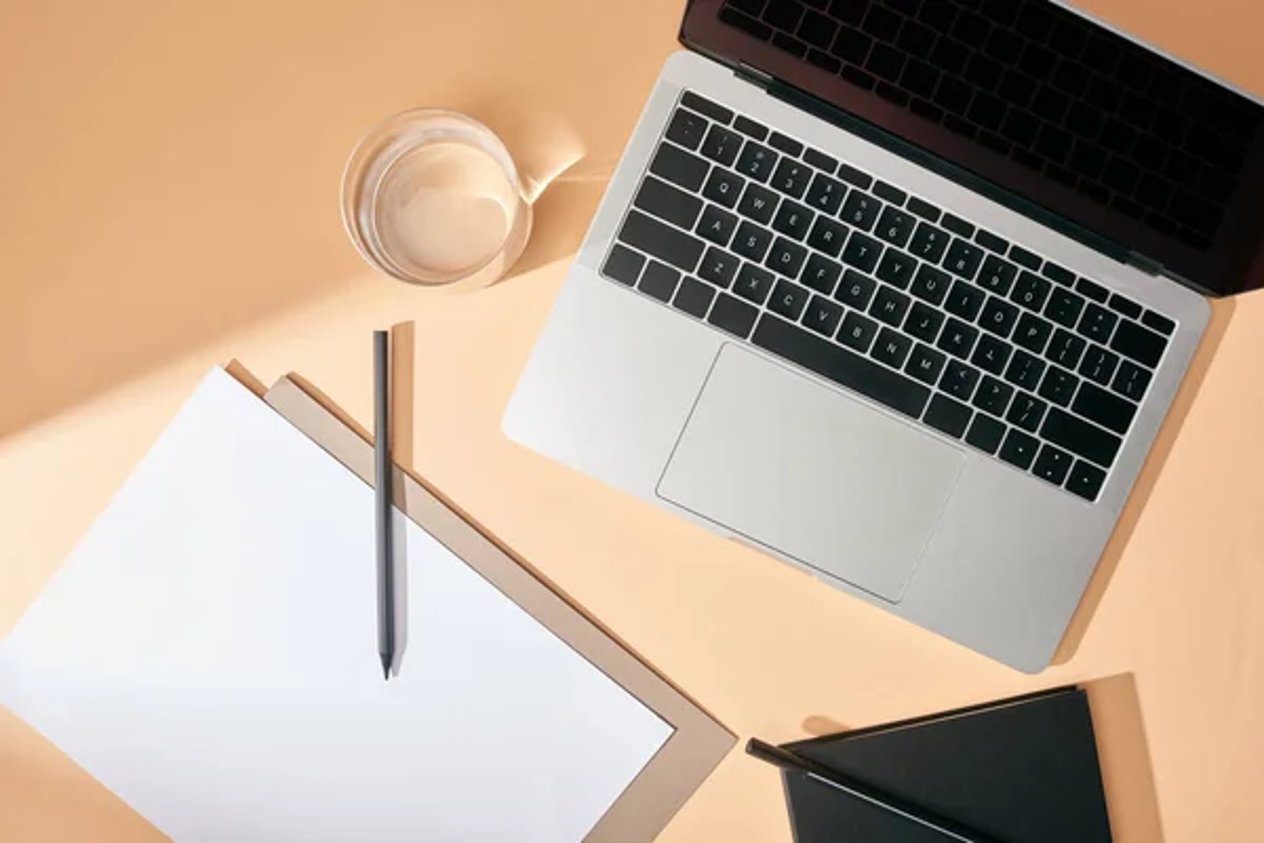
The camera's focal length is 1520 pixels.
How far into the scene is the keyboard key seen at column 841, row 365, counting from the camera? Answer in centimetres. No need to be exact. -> That's 73 cm.
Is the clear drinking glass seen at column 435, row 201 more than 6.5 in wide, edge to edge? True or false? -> false
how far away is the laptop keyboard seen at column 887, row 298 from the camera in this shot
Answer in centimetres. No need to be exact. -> The camera is 73 cm from the laptop keyboard seen at column 887, row 298.
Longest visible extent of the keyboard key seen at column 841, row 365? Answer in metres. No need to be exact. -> 0.09 m.
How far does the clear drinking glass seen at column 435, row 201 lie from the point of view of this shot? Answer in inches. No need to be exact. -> It's 30 in away.
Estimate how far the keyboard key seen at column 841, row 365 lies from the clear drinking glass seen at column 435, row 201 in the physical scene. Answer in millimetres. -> approx 221 mm
